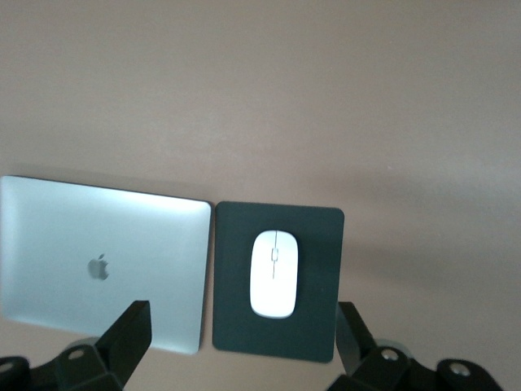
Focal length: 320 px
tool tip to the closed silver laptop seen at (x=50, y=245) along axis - 266 mm
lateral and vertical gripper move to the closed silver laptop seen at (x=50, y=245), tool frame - 284 mm to the left, 25 mm down
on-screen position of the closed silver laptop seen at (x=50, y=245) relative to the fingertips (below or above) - above
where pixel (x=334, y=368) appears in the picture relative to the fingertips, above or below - below
